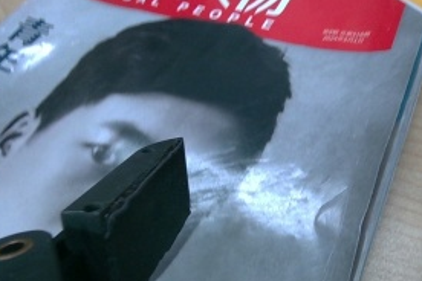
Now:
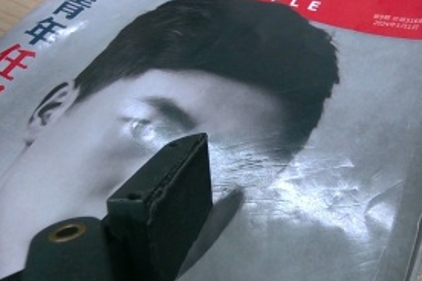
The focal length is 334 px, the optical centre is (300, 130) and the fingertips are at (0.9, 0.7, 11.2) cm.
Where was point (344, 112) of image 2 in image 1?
[296, 125]
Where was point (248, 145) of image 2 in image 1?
[205, 162]
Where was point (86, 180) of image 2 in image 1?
[48, 207]
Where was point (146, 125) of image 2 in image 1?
[106, 150]
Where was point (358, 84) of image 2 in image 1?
[309, 98]
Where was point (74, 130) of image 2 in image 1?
[35, 159]
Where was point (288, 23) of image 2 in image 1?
[243, 43]
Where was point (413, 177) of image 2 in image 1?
[358, 183]
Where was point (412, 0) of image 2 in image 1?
[357, 15]
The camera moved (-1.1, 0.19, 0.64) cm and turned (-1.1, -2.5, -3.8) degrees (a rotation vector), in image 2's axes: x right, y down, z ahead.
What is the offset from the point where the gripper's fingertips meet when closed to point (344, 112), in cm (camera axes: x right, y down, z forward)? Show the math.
Match in image 1: (296, 125)
Lens distortion: small
Corrected for the turn = (296, 125) rotated by (1.1, 2.5, 3.8) degrees = (311, 119)
Parallax in x = 311 − 344 = -33 px
Pixels from centre = 311 − 300 = 11 px
Depth = (focal length × move right − pixels from centre × move ahead) / parallax = (334 × (-1.1) − 11 × 0.64) / (-33) = (-367.4 − 7.04) / (-33) = -374.44 / (-33) = 11.3 cm
Right of the camera = (x − centre x) × depth / focal length = (344 − 300) × 11.3 / 334 = 1.5 cm
Down from the camera = (y − centre y) × depth / focal length = (112 − 130) × 11.3 / 334 = -0.6 cm
Offset = (right, down, depth) − fingertips = (1.5, -0.6, 11.3) − (0.9, 0.7, 11.2) = (0.6, -1.3, 0.1) cm
Between the fingers? maybe
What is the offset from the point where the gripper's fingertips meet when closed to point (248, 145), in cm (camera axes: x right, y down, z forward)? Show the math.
Match in image 1: (205, 162)
Lens distortion: small
Corrected for the turn = (205, 162) rotated by (1.1, 2.5, 3.8) degrees = (219, 149)
Parallax in x = 219 − 248 = -29 px
Pixels from centre = 219 − 300 = -81 px
Depth = (focal length × move right − pixels from centre × move ahead) / parallax = (334 × (-1.1) − (-81) × 0.64) / (-29) = (-367.4 − (-51.84)) / (-29) = -315.56 / (-29) = 10.9 cm
Right of the camera = (x − centre x) × depth / focal length = (248 − 300) × 10.9 / 334 = -1.7 cm
Down from the camera = (y − centre y) × depth / focal length = (145 − 130) × 10.9 / 334 = 0.5 cm
Offset = (right, down, depth) − fingertips = (-1.7, 0.5, 10.9) − (0.9, 0.7, 11.2) = (-2.6, -0.2, -0.3) cm
Between the fingers? maybe
